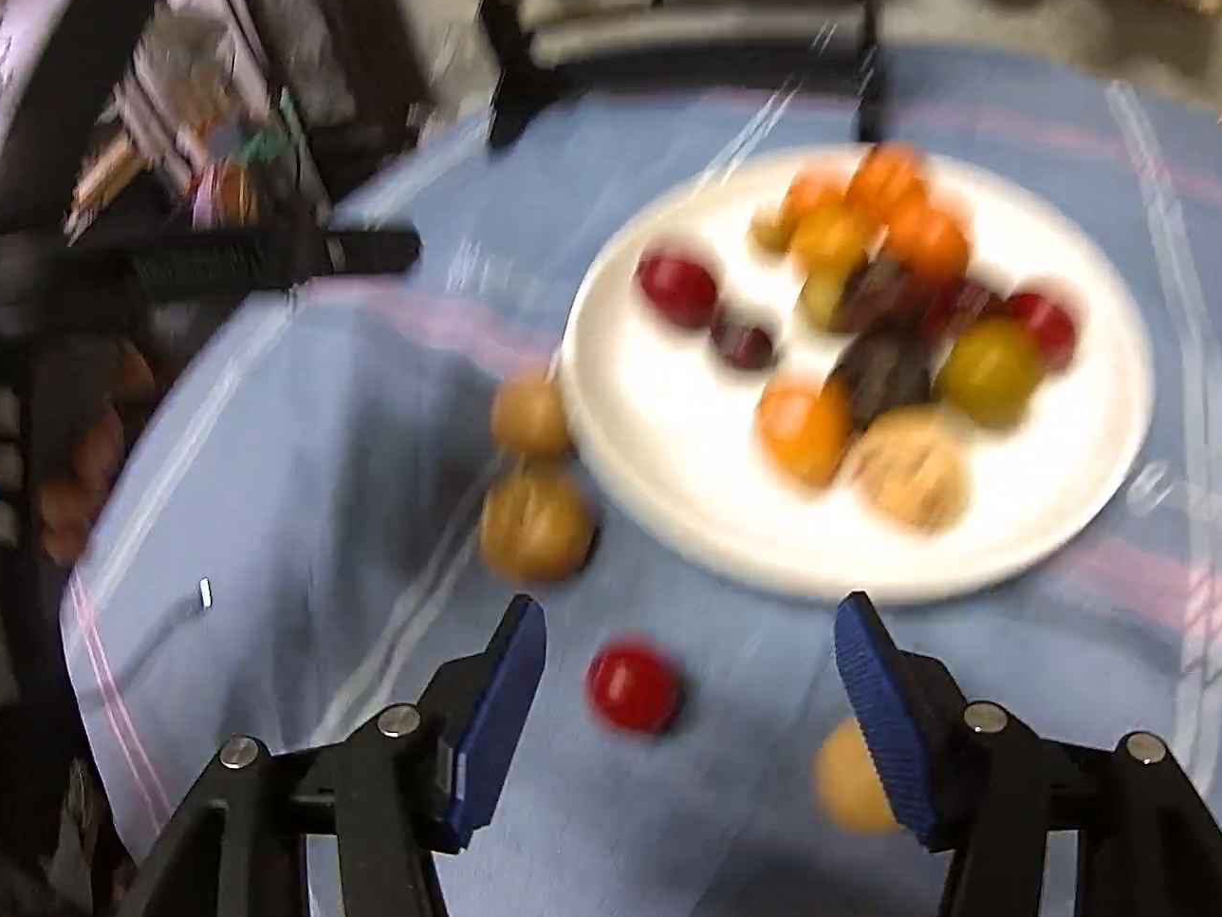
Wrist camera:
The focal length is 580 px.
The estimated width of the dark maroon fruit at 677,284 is four centimetres.
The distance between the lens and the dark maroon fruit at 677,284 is twenty-five centimetres.
